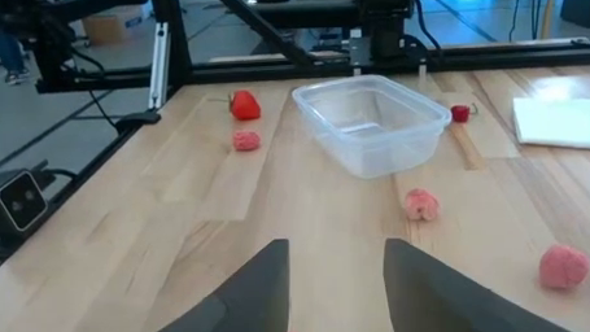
What is the distance between the camera and point (553, 263)?
=> Roughly 26.8 centimeters.
How far off is point (507, 105) from whoever took this picture?
=> 54.7 centimeters from the camera.
From where the camera stands, is point (275, 250) or point (466, 46) closer?
=> Point (275, 250) is closer.
Compared with point (79, 12), is point (140, 162) farther from the camera? True or false?
=> False
I'd like the distance from the camera to point (331, 108).
=> 53.3 centimeters, roughly.
Distance of point (553, 263) relative to point (140, 162)?
=> roughly 42.3 centimeters
